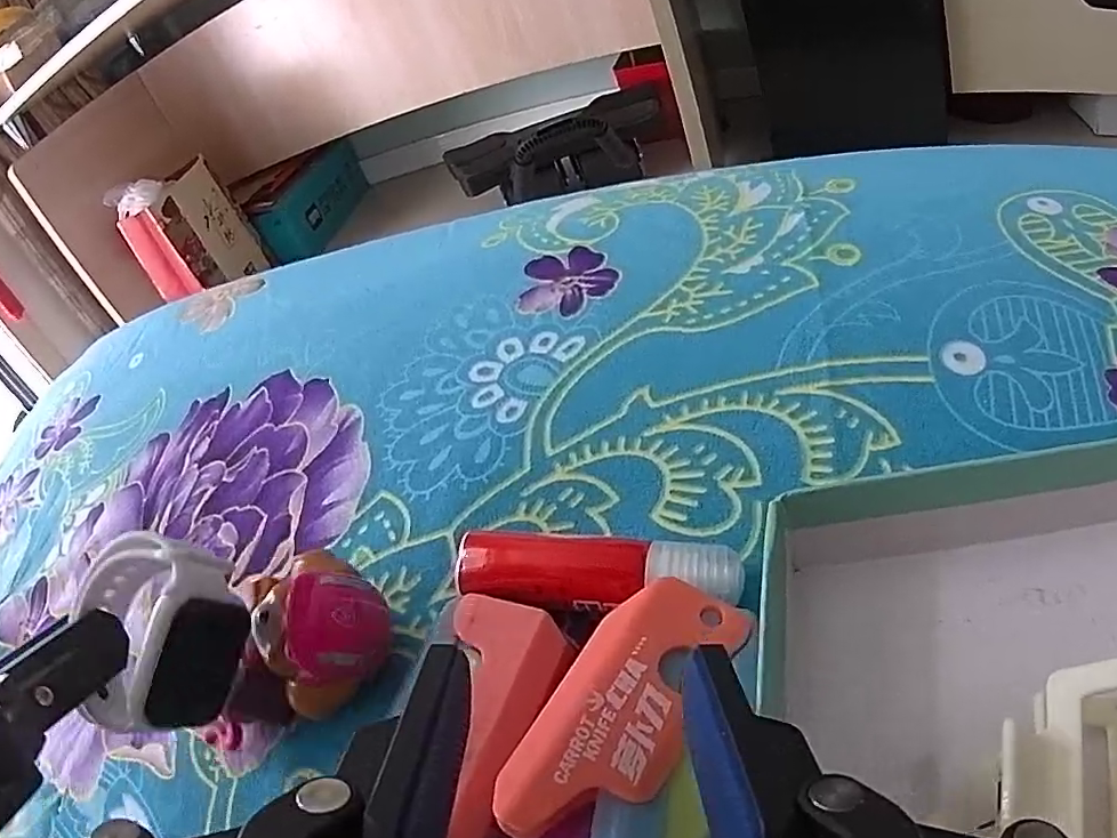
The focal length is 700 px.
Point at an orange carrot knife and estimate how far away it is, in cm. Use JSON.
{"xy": [628, 726], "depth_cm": 14.1}
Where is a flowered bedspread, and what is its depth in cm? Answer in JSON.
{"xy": [688, 293], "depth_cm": 25.2}
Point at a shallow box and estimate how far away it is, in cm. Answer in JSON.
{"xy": [772, 612], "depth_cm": 14.6}
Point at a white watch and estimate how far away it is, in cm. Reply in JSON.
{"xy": [160, 635], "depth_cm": 15.0}
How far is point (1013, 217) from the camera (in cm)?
22.4
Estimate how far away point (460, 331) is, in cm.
28.5
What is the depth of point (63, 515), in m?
0.320
